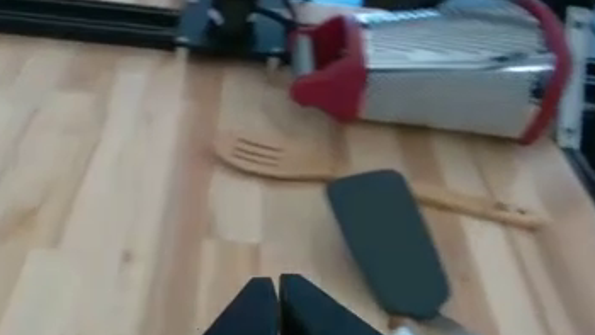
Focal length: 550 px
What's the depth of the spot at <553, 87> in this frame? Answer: about 549 millimetres
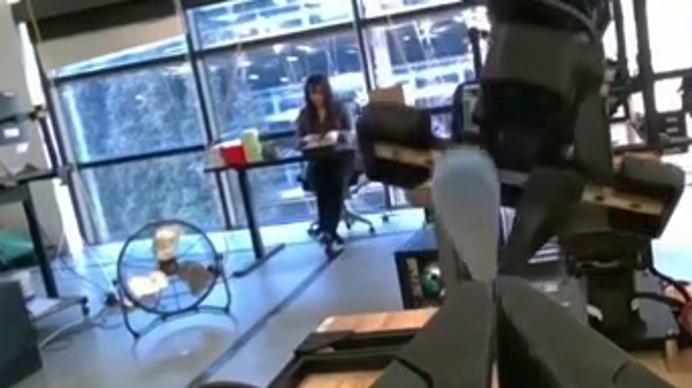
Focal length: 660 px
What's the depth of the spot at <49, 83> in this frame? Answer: about 5390 millimetres
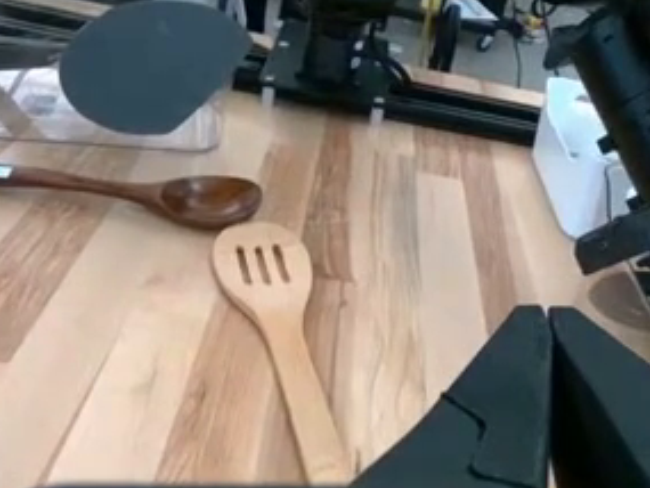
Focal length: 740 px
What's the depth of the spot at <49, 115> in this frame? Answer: about 609 millimetres
